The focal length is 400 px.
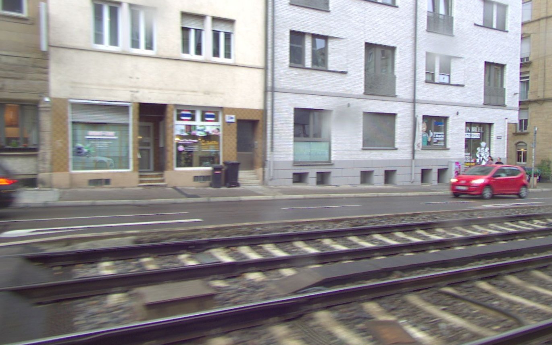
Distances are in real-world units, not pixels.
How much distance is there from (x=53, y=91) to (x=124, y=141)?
289 centimetres

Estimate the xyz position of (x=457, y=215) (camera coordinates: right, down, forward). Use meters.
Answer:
(4.54, 1.03, 10.05)

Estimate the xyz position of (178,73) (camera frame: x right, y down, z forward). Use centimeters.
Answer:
(-391, -378, 1563)

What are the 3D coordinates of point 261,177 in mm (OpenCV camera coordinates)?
(-674, 193, 17609)

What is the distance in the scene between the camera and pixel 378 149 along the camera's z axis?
2079 centimetres

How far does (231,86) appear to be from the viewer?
1680 cm

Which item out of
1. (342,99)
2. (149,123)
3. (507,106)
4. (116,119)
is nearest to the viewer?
(116,119)

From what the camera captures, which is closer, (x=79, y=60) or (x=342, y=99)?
(x=79, y=60)

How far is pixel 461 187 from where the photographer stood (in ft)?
59.0

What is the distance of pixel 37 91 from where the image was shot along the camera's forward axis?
43.9 feet

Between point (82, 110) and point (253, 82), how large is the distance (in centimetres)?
697

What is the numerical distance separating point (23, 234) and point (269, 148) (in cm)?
1166

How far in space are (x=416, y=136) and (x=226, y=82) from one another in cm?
1109

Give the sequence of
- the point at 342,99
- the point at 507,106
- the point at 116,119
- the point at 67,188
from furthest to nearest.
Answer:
the point at 507,106
the point at 342,99
the point at 116,119
the point at 67,188

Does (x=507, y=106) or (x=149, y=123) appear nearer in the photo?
(x=149, y=123)

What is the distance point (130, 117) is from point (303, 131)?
10.2m

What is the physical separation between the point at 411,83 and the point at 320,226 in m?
15.6

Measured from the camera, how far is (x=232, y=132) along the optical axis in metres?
16.9

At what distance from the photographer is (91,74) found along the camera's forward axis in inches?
557

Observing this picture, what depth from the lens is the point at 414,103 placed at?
71.8 ft

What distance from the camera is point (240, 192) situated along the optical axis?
14.8 metres

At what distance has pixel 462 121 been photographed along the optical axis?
941 inches

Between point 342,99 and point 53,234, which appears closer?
point 53,234
